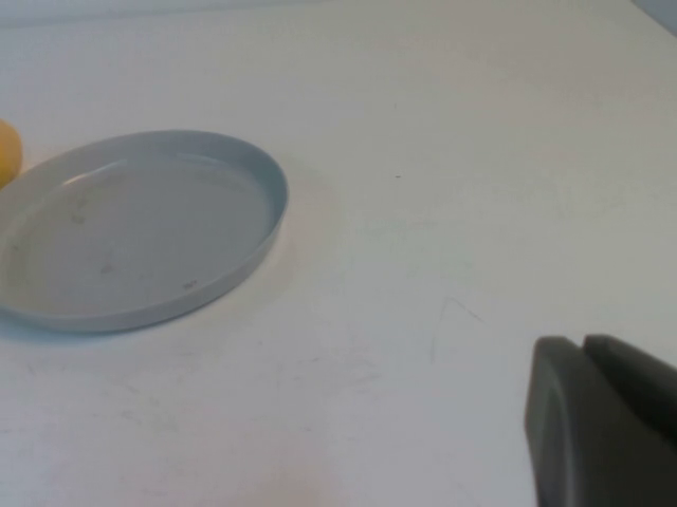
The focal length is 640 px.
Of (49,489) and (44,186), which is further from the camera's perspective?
(44,186)

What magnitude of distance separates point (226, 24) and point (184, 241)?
39.1 centimetres

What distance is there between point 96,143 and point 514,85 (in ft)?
1.091

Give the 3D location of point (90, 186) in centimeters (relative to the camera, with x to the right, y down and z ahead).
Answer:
(-16.5, -5.4, 43.3)

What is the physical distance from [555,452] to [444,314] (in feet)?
0.820

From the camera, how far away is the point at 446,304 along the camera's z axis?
336mm

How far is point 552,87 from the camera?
1.734 ft

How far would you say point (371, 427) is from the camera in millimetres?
279

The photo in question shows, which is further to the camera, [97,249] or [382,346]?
[97,249]

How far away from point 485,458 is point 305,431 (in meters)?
0.076

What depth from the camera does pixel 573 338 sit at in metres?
0.313

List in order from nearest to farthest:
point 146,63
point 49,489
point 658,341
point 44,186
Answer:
point 49,489, point 658,341, point 44,186, point 146,63

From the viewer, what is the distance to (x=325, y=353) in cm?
31.5

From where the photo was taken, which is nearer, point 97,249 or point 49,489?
point 49,489

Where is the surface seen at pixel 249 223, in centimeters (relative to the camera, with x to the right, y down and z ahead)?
(-5.4, -2.7, 39.3)

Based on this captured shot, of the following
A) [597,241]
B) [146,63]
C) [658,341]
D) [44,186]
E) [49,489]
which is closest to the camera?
[49,489]

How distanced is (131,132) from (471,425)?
362 mm

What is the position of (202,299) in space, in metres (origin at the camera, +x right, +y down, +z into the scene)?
(-0.071, 0.017, 0.339)

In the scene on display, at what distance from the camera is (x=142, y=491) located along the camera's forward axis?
10.30 inches

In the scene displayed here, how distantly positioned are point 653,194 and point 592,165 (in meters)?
0.046

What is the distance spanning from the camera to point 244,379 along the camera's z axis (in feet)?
0.999

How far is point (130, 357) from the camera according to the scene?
32.0cm

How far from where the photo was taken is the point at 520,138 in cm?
46.7
